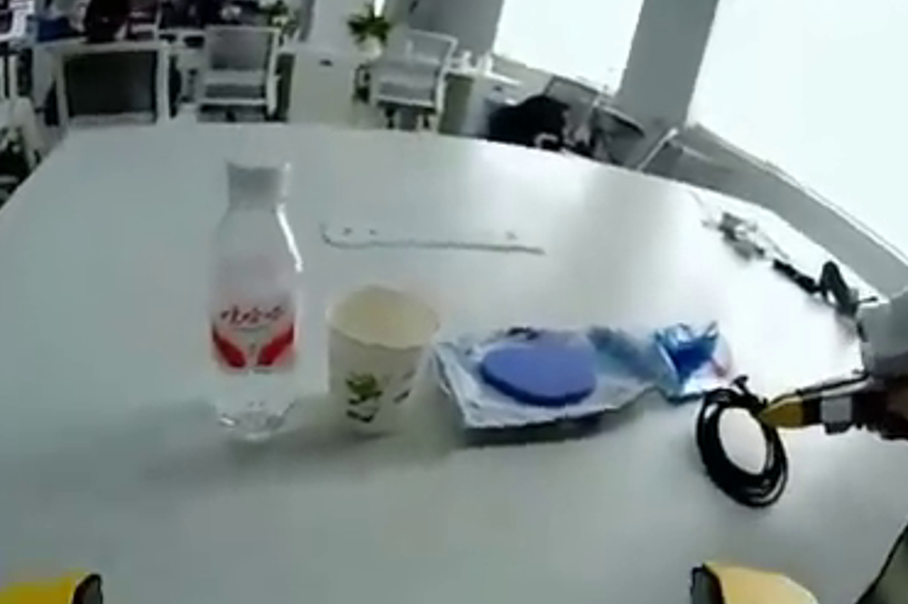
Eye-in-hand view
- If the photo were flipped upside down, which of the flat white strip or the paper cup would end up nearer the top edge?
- the paper cup
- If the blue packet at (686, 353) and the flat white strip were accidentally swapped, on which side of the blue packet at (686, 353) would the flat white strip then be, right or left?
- right
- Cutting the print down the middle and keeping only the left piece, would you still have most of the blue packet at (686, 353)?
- no
